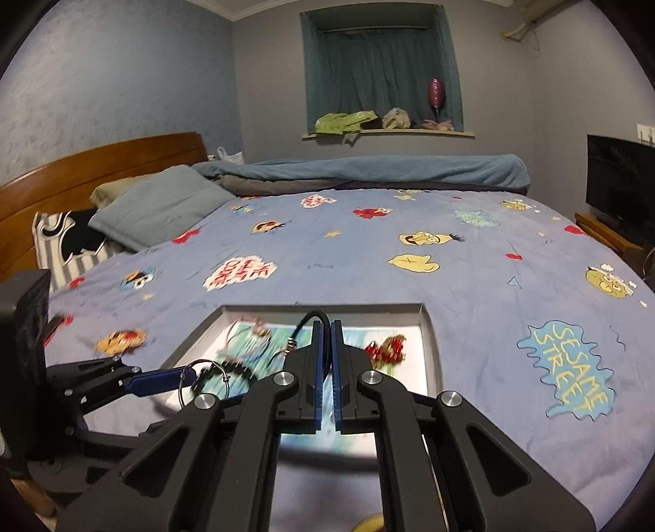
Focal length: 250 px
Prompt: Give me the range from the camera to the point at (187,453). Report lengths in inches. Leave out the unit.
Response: 1.7

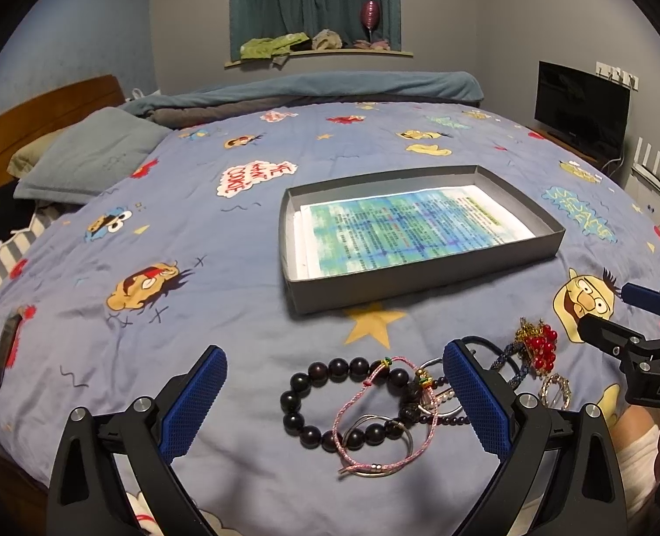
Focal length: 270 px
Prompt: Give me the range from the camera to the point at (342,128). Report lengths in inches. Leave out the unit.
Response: 26.8

